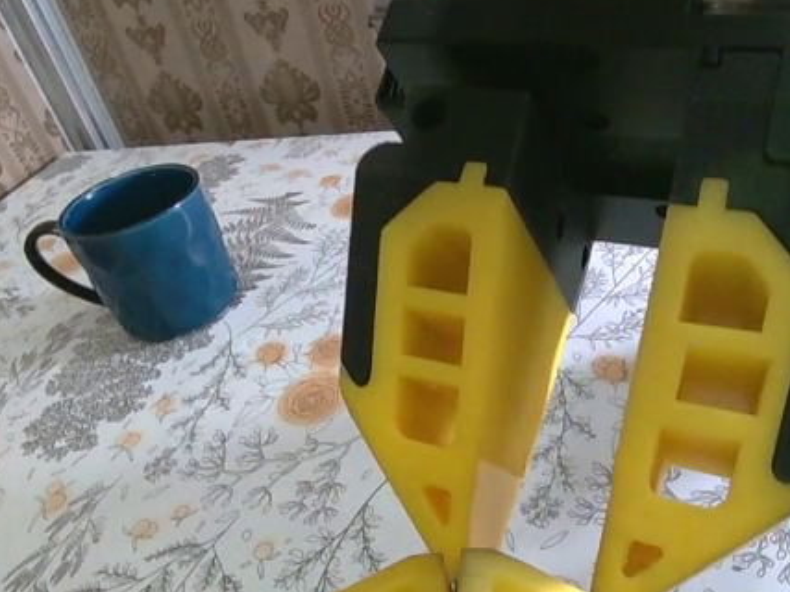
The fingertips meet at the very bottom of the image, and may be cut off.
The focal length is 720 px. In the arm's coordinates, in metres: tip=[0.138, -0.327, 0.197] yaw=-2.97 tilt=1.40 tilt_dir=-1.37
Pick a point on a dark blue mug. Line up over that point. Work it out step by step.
Dark blue mug: at (143, 232)
Going straight down, the gripper lands: below the image
Gap right in the image ~ -0.195 m
Gap up in the image ~ 0.312 m
Image right, in the arm's axes = (cos(yaw), sin(yaw)) = (cos(-2.97), sin(-2.97)) = (-0.985, -0.171)
Image up, in the arm's axes = (-sin(yaw), cos(yaw)) = (0.171, -0.985)
Move = gap right * image right + gap up * image up = -0.195 * (-0.985, -0.171) + 0.312 * (0.171, -0.985) = (0.245, -0.274) m
New position = tip + move = (0.138, -0.327) + (0.245, -0.274) = (0.383, -0.601) m
Length of the move = sqrt(0.245**2 + (-0.274)**2) = 0.368 m
Already lined up (within 0.02 m)? 0.368 >= 0.02, so no
